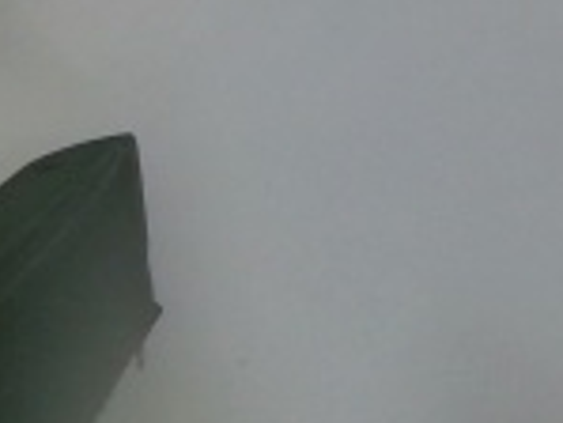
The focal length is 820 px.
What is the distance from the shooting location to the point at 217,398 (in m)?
0.220

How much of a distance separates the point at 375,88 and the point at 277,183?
59mm

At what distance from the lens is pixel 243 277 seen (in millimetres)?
249

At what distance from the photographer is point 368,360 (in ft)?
0.716

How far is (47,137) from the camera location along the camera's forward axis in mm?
324

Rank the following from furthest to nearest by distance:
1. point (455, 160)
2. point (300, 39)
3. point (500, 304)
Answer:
point (300, 39), point (455, 160), point (500, 304)

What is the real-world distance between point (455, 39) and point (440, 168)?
79 millimetres

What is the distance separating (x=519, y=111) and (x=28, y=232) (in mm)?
232

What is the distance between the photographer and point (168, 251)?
26.5cm

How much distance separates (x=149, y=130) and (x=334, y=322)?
0.123 meters

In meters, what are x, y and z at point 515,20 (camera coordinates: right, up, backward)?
(0.097, 0.079, -0.324)

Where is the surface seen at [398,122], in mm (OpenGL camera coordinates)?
(42, 32, -289)

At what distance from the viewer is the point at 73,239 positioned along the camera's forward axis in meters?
0.079

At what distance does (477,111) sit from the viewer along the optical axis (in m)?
0.284

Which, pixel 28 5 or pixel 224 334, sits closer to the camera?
pixel 224 334

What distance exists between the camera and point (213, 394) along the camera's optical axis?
0.222 m

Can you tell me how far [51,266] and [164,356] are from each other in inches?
6.42

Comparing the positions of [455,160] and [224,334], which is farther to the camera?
[455,160]

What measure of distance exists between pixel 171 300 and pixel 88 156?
0.163 metres

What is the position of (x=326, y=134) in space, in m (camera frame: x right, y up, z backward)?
(0.017, 0.028, -0.292)

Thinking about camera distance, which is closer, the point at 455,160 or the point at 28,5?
the point at 455,160

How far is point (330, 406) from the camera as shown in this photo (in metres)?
0.211

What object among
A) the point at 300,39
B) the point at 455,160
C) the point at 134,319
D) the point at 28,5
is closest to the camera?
the point at 134,319
